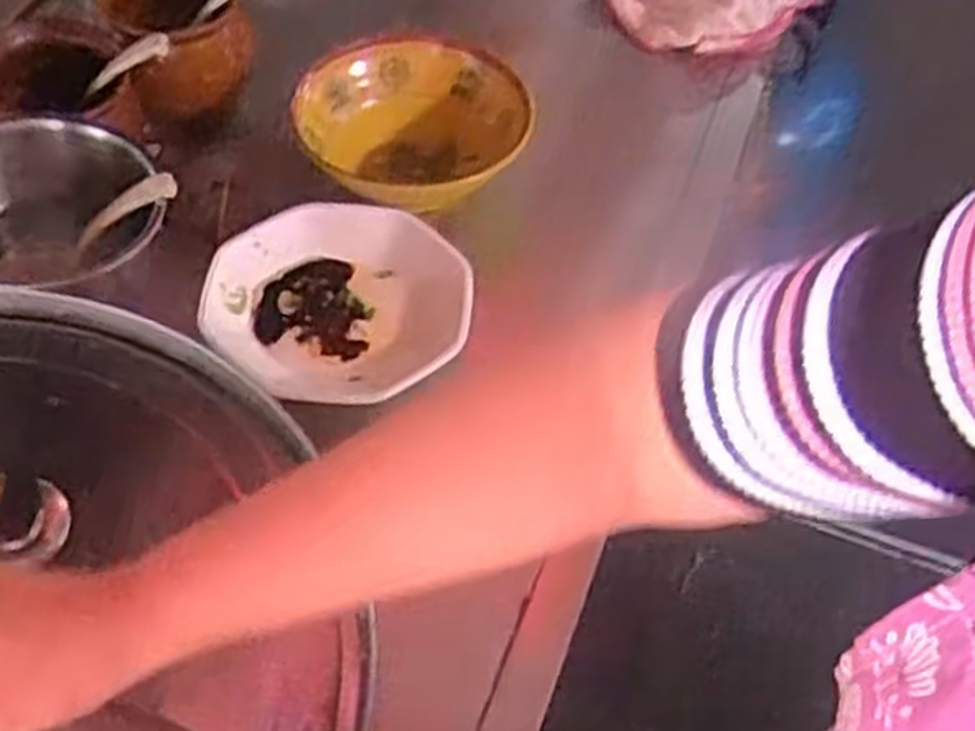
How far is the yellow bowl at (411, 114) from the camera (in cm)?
80.8
